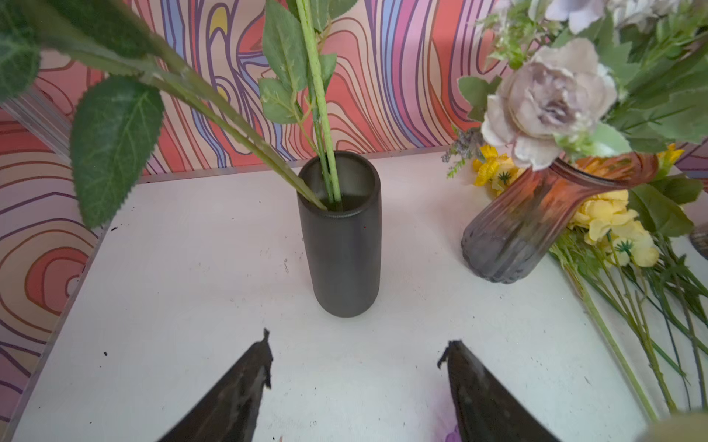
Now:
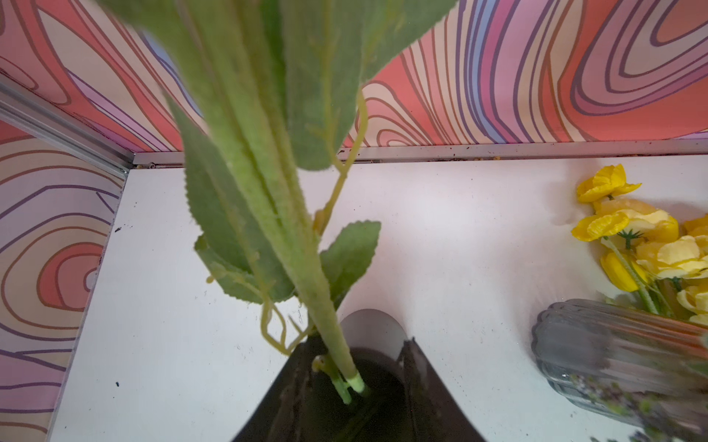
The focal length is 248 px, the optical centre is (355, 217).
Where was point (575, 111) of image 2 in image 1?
[458, 118]
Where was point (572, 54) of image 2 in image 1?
[441, 79]
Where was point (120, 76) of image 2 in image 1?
hidden
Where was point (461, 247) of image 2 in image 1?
[405, 205]
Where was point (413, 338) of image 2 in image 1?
[379, 268]
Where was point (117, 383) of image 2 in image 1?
[105, 353]
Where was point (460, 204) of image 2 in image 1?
[399, 180]
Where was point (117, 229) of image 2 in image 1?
[114, 228]
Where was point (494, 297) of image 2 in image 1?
[433, 232]
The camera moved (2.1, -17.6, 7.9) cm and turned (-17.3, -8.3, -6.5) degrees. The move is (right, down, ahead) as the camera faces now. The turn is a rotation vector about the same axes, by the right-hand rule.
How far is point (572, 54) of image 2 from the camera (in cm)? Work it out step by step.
Match in image 1: (441, 79)
Lens distortion: small, but non-square pixels can throw off triangulation
Estimated depth ≈ 26.3 cm
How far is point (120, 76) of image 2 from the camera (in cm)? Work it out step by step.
Match in image 1: hidden, so can't triangulate
Estimated depth ≈ 29.4 cm
